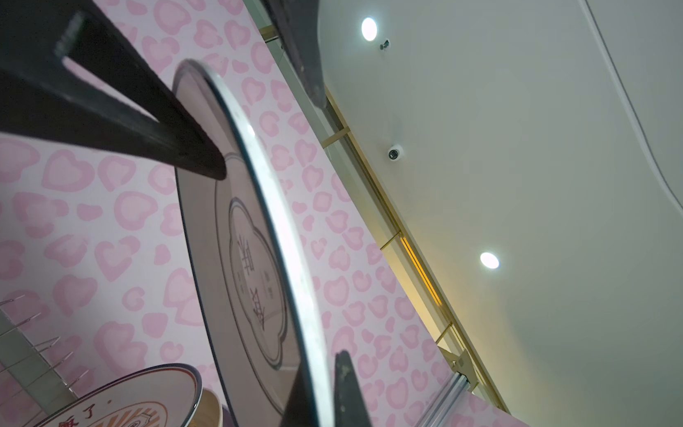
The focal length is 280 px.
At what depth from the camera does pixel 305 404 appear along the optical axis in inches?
2.64

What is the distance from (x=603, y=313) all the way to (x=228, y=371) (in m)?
2.090

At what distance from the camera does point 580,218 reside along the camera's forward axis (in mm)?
1441

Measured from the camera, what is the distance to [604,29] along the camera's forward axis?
1.029m

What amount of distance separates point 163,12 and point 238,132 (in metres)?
0.731

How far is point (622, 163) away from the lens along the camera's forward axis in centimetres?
121.5

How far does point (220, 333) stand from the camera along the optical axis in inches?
7.30

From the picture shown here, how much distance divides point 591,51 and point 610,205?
633 mm

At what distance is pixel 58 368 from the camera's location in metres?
0.429

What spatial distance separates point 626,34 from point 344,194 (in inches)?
43.86

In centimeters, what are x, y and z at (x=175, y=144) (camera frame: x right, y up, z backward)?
(-5.4, 2.1, -8.6)

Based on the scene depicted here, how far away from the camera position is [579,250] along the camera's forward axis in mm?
1526

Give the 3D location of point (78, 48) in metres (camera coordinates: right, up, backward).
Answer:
(-0.086, 0.050, -0.083)

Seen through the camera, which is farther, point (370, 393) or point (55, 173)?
point (370, 393)

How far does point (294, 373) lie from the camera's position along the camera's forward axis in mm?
109

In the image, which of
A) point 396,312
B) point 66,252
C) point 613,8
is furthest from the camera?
point 613,8

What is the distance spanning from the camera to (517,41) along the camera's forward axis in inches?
49.30

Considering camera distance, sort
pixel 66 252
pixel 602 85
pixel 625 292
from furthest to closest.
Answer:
pixel 625 292 → pixel 602 85 → pixel 66 252

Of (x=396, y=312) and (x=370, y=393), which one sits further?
(x=396, y=312)

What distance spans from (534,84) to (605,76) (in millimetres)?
232

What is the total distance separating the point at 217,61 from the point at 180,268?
1.446 ft

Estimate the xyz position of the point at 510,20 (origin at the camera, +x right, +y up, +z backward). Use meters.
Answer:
(0.719, 0.774, -1.230)
